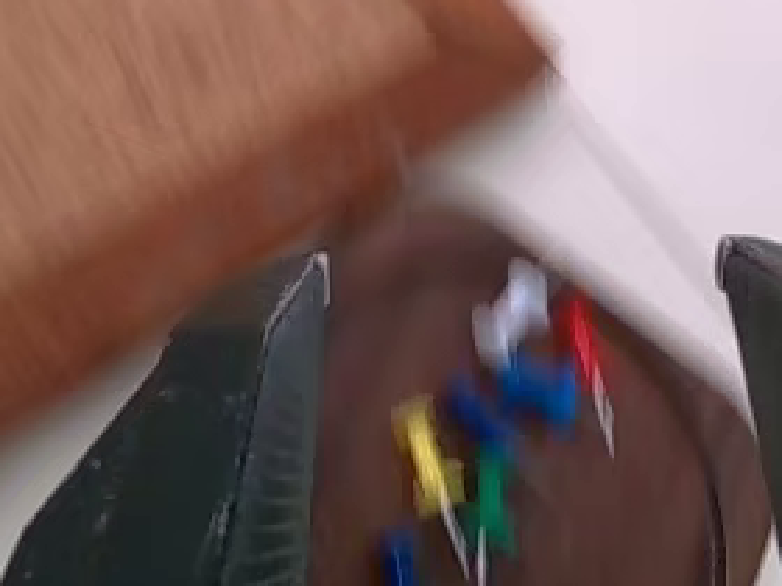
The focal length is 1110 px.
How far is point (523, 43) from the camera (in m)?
0.211
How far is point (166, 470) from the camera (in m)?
0.068
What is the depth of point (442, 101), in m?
0.198
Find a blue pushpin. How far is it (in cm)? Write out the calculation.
Location: (537, 389)
Endpoints: (500, 375), (577, 401)
Apparent size = √((577 - 500)² + (401 - 375)²) = 81 px
Real size ≈ 1.4 cm
Distance from the camera = focal length × real size / apparent size = 1110 × 1.4 / 81 = 19.2 cm
